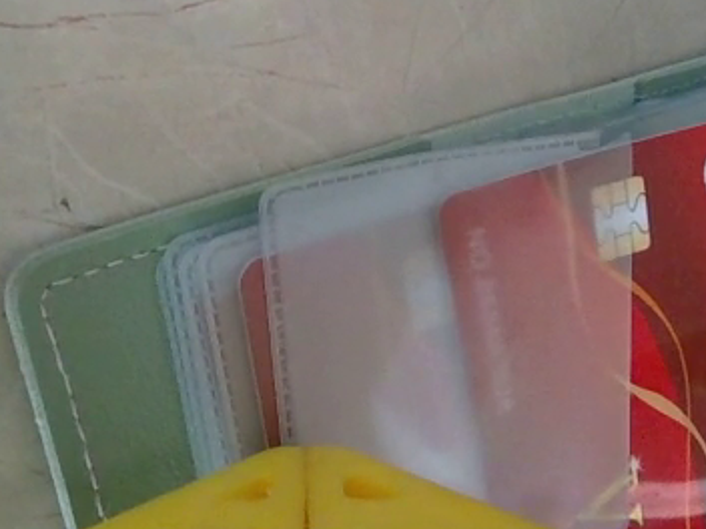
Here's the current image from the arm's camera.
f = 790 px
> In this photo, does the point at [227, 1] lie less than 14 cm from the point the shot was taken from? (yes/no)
Yes.
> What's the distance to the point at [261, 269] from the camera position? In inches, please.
3.7
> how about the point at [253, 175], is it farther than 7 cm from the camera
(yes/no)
Yes.
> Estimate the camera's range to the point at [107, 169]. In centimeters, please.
8.6
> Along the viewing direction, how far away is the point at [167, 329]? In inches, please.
3.7
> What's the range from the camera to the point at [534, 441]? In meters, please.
0.115
